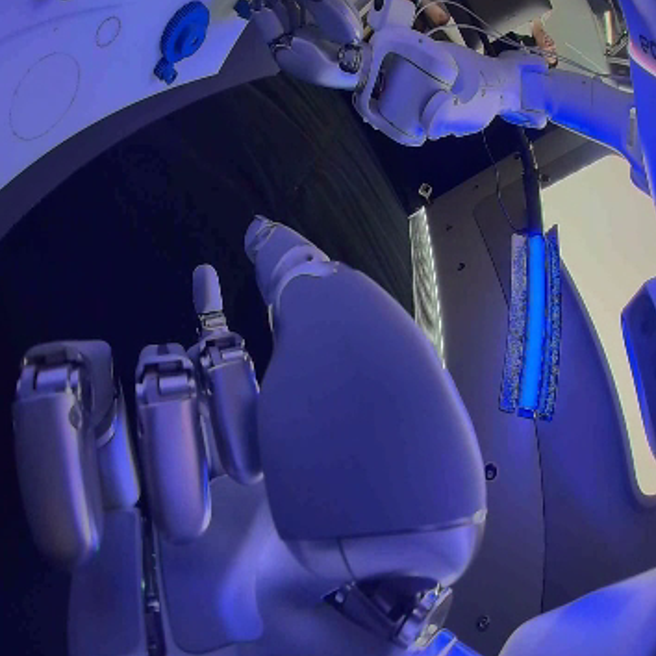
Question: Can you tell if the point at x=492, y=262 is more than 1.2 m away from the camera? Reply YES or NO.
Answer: YES.

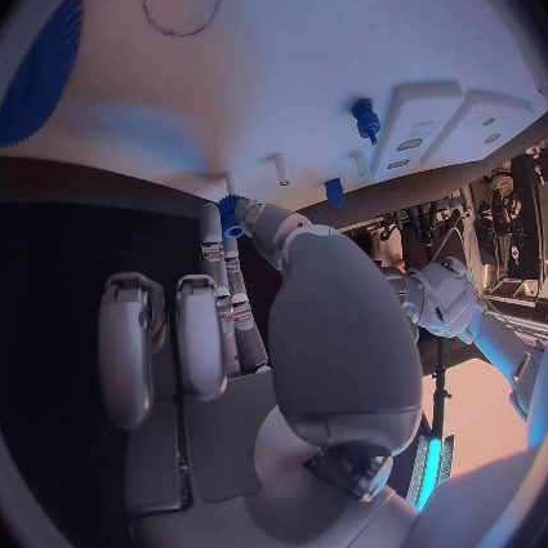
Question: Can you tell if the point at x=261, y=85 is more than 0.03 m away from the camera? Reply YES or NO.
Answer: YES.

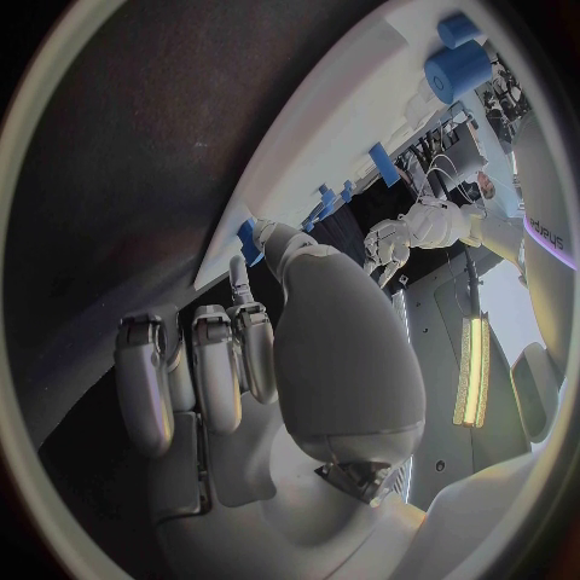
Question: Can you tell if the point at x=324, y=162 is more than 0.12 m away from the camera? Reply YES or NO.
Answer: NO.

